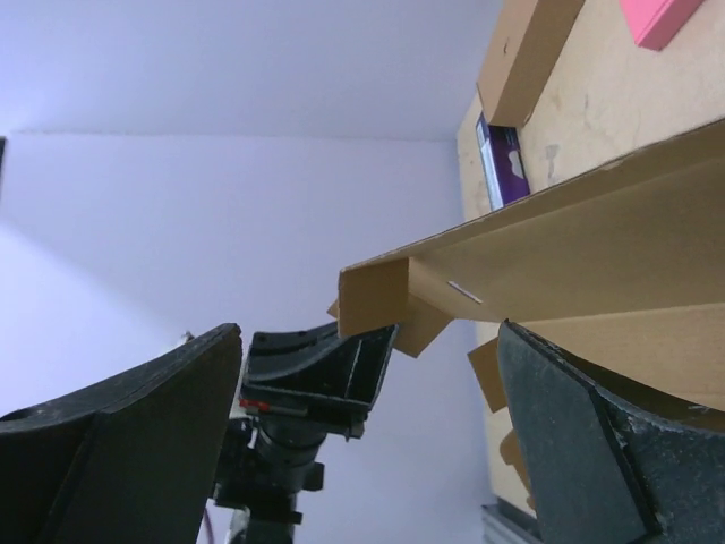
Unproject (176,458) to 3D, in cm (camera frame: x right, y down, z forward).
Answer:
(-4.4, 4.1, 10.1)

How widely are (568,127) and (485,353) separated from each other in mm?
343

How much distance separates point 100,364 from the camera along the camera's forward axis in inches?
31.10

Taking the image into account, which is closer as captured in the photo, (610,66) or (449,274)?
(449,274)

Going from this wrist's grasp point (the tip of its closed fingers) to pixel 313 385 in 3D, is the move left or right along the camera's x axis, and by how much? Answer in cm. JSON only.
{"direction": "left", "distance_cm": 4.1}

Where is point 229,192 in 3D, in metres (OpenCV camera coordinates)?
(-0.286, -0.174, 0.893)

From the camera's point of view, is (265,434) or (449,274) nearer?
(449,274)

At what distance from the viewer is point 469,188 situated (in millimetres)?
865

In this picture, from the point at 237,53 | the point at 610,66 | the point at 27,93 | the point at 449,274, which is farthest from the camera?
the point at 27,93

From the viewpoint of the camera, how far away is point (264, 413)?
0.317 metres

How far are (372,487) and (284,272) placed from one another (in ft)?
1.401

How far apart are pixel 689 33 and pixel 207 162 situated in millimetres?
810

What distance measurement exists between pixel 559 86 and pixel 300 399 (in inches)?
18.26

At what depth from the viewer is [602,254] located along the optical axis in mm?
170

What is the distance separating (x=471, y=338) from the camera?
0.866m

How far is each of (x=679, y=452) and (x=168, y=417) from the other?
0.308ft

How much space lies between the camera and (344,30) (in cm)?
67.1

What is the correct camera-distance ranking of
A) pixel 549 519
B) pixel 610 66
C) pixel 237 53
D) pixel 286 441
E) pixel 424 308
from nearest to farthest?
pixel 549 519, pixel 424 308, pixel 286 441, pixel 610 66, pixel 237 53

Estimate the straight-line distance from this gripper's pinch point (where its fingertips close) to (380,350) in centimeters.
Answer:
18.2

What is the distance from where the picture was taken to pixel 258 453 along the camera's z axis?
36.4 cm

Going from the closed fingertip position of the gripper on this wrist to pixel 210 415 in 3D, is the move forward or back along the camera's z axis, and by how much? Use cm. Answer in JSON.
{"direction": "back", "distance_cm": 2.8}

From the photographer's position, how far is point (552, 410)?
0.337 ft

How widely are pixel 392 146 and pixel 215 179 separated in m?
0.374

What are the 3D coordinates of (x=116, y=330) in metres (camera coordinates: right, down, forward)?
(-0.466, 0.094, 0.807)

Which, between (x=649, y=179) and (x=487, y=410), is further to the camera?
(x=487, y=410)

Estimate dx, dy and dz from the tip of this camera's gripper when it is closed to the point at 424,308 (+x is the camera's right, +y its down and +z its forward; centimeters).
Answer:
(3.9, 0.4, 17.3)

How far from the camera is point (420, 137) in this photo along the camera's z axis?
3.139 feet
